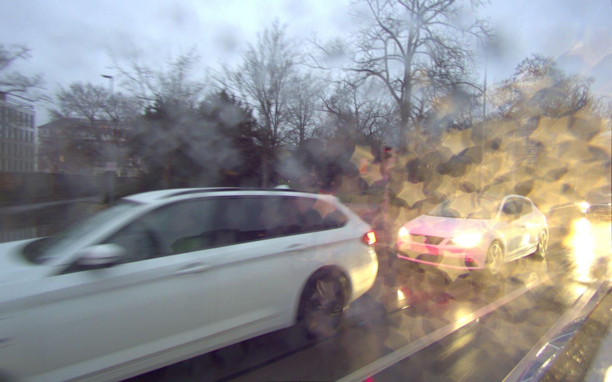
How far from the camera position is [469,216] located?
6122 millimetres

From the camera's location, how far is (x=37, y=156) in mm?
40982

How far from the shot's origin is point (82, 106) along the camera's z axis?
2135 inches

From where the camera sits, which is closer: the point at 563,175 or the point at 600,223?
the point at 600,223

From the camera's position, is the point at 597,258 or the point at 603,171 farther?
the point at 603,171

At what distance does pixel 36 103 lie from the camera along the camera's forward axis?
86.6 ft

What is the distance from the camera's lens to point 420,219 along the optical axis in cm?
647

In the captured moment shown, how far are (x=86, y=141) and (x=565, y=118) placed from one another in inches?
2734

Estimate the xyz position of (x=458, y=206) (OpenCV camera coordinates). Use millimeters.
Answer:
(3825, 449, 7713)

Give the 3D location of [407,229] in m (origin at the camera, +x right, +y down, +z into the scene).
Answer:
(2.14, 0.83, 6.40)

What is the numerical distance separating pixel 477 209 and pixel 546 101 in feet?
77.0

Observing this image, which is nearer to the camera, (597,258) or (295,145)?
(597,258)

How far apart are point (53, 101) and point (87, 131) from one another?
99.2ft

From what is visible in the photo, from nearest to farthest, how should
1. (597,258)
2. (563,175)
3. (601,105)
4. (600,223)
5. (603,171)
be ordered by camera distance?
(597,258) < (600,223) < (601,105) < (563,175) < (603,171)

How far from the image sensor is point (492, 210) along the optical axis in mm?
6799

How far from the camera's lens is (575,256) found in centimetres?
709

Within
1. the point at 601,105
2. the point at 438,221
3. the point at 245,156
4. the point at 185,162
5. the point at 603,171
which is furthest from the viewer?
the point at 603,171

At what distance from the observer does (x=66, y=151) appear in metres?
39.4

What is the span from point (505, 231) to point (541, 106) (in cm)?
2357

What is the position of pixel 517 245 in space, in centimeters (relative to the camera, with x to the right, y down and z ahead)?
(413, 108, 607)

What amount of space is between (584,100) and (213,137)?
3579cm

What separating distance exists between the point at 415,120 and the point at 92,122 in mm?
60659

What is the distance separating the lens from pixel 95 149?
55.3 metres
